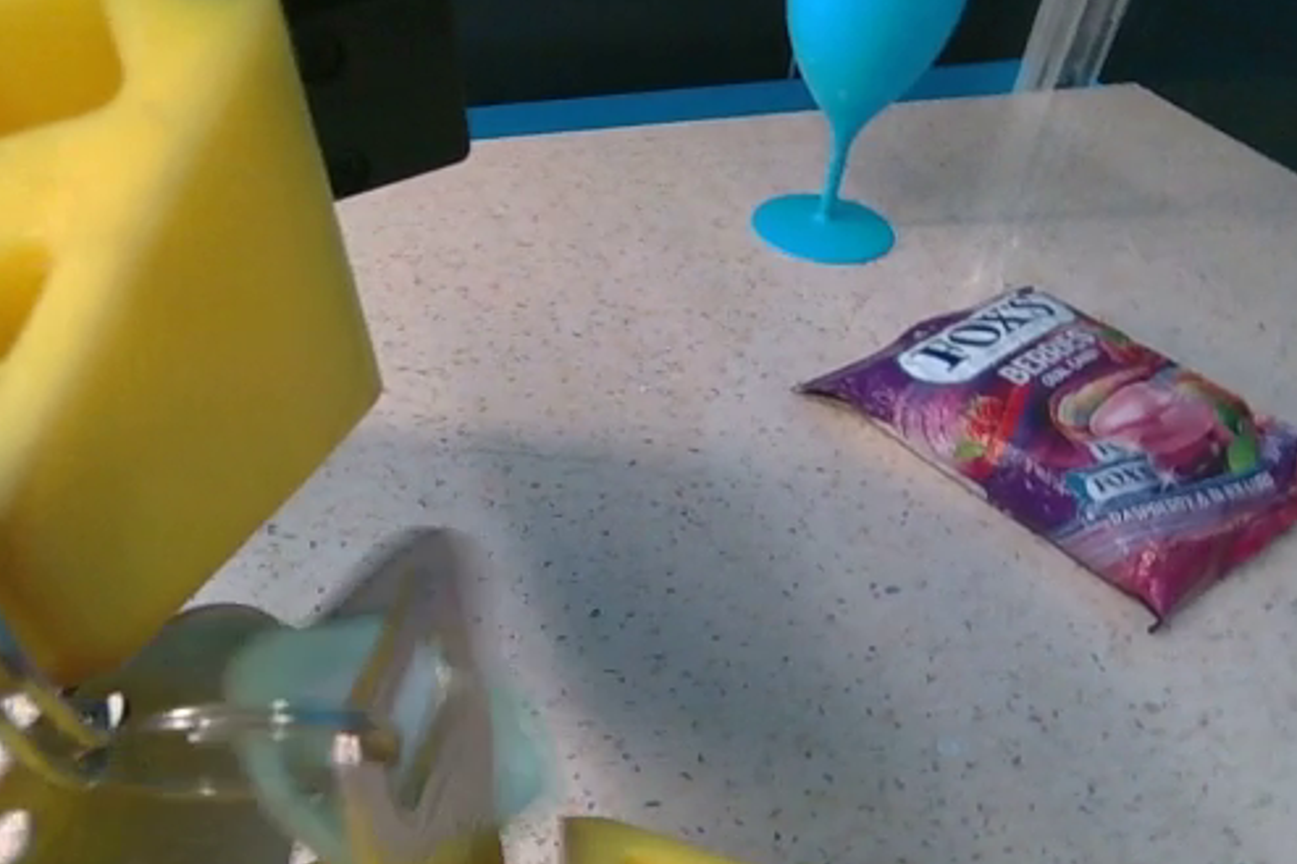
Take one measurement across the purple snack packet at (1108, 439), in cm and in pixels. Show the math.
Actual span: about 15.2 cm
Edge pixels: (926, 321), (1270, 545)
Apparent span = sqrt((1270 - 926)^2 + (545 - 321)^2) = 411 px
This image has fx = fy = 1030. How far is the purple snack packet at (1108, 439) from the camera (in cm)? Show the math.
Distance = focal length * actual span / apparent span = 1030 * 15.2 / 411 = 38.1 cm
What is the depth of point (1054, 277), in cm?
51.6
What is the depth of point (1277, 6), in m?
0.613
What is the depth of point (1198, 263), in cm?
52.9
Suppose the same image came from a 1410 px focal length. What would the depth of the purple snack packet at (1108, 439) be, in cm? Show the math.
Distance = focal length * actual span / apparent span = 1410 * 15.2 / 411 = 52.1 cm
